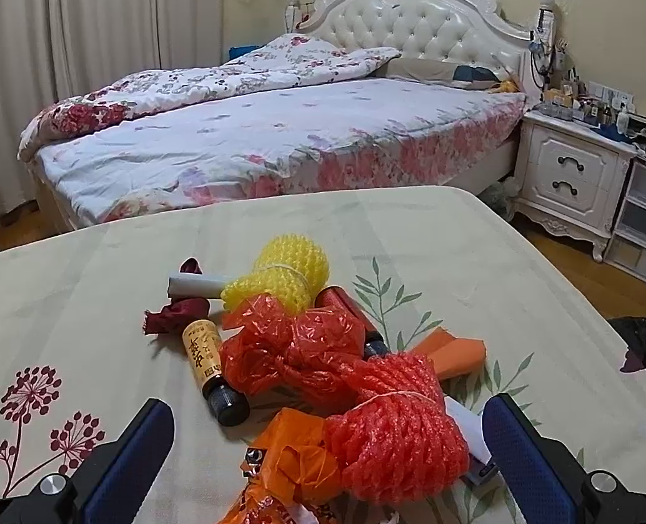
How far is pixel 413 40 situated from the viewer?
1.955 metres

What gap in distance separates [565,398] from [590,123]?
176.2 cm

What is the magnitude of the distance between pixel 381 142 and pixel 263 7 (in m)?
2.708

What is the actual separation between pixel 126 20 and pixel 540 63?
8.666 ft

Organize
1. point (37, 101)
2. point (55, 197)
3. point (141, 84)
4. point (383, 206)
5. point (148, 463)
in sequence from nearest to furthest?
point (148, 463) → point (383, 206) → point (55, 197) → point (141, 84) → point (37, 101)

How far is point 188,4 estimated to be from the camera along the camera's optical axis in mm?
2370

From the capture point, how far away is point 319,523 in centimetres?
11.9

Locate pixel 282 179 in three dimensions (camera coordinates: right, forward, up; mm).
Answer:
(-67, 630, 138)

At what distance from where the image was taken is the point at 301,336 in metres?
0.184

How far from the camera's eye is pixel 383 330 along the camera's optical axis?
252 mm

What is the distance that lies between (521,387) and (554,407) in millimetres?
25

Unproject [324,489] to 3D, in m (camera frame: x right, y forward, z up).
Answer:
(0.000, 0.128, -0.086)

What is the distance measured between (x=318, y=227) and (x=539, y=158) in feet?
5.008

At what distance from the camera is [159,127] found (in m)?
0.907

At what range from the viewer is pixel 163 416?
99mm

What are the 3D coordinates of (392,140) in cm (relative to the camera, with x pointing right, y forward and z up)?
(15.8, 84.1, 28.0)

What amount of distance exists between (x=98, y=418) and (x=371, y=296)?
0.679 ft

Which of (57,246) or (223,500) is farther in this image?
(57,246)

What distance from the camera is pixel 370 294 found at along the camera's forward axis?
0.284m

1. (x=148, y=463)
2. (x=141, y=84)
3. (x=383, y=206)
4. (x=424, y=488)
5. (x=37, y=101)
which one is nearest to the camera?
(x=148, y=463)

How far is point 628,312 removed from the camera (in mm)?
1159

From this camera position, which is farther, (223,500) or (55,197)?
(55,197)

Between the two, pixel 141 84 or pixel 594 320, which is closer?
pixel 594 320
